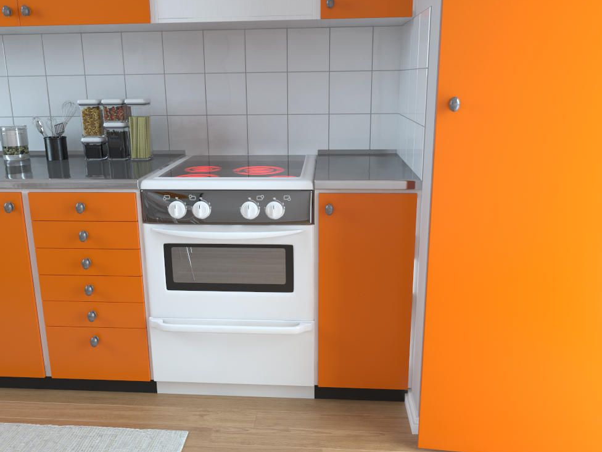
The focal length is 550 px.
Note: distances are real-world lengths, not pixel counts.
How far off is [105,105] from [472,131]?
60.1 inches

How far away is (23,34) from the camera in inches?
95.9

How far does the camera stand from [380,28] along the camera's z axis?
93.0 inches

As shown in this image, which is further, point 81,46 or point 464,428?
point 81,46

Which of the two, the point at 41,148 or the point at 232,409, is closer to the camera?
the point at 232,409

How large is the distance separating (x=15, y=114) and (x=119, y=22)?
850 millimetres

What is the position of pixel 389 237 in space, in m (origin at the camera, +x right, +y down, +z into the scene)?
(0.31, 0.04, 1.91)

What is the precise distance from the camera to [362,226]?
1906 millimetres

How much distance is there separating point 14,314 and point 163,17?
50.0 inches

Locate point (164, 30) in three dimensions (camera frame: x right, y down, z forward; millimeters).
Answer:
(-606, -866, 2388)

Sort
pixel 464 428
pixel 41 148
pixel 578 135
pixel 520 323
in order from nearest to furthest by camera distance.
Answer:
pixel 578 135
pixel 520 323
pixel 464 428
pixel 41 148

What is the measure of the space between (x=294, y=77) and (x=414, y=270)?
3.42 feet

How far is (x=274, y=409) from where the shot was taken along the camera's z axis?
2058 mm

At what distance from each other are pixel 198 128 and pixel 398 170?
100 centimetres

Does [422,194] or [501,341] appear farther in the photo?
[422,194]

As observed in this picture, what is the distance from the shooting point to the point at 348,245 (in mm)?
1928

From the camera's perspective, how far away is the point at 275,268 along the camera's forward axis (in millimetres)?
1966

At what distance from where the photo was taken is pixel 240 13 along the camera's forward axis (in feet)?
6.70

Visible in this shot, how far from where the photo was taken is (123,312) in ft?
6.68

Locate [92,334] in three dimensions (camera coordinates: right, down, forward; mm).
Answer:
(-798, 416, 2069)

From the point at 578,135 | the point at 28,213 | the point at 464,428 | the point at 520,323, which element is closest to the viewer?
the point at 578,135

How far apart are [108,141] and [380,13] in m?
1.24

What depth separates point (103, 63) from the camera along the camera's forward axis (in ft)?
8.05
